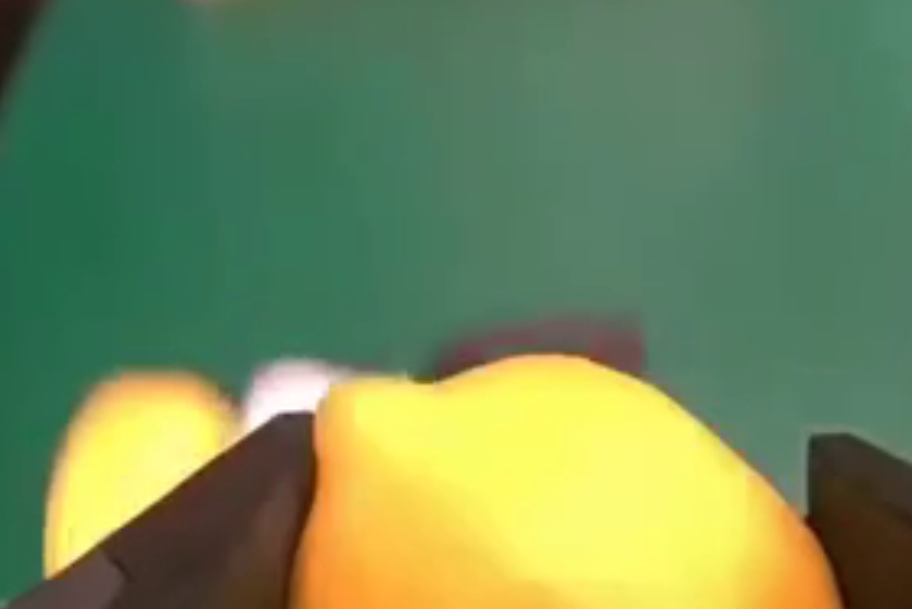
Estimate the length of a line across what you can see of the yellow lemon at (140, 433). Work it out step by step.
True size ≈ 4.4 cm
Opposite edges: (47, 505), (205, 384)
Size in the image = √((205 − 47)² + (505 − 384)²) = 199 px
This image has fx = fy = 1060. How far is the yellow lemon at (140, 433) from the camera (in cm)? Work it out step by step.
Depth = focal length × true size ÷ size in the image = 1060 × 4.4 ÷ 199 = 23.4 cm
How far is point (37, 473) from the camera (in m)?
0.29
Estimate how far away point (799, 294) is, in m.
0.27
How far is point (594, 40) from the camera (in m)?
0.35
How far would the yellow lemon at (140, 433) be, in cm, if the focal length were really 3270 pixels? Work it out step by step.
Depth = focal length × true size ÷ size in the image = 3270 × 4.4 ÷ 199 = 72.3 cm
